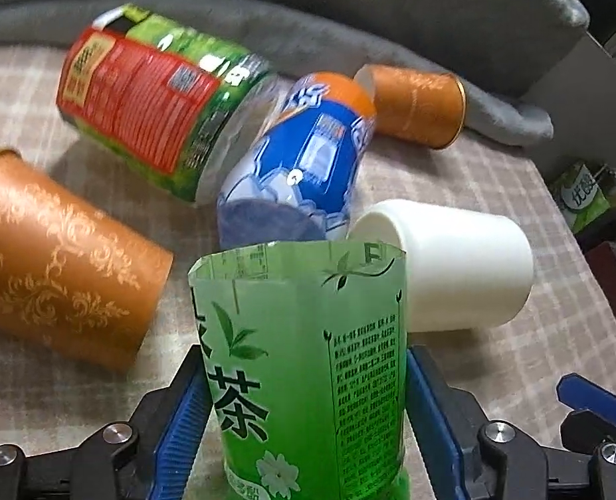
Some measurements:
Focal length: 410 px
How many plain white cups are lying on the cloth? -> One
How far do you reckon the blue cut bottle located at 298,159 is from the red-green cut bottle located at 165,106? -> ~6.5 centimetres
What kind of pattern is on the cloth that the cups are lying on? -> A plaid check
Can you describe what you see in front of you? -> Your gripper is around a green container with Chinese writing and a white flower on it. Behind it, several cups and cut-off bottles lie on a light cloth, including orange, white, blue and red-and-green ones. A grey padded edge runs along the back.
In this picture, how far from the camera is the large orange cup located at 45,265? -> That's 11.7 centimetres.
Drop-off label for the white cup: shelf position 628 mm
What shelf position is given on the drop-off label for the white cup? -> The label gives a shelf position of 628 mm.
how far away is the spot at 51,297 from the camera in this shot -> Approximately 11.9 centimetres.
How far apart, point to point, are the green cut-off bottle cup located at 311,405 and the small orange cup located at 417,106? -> 27.8 centimetres or so.
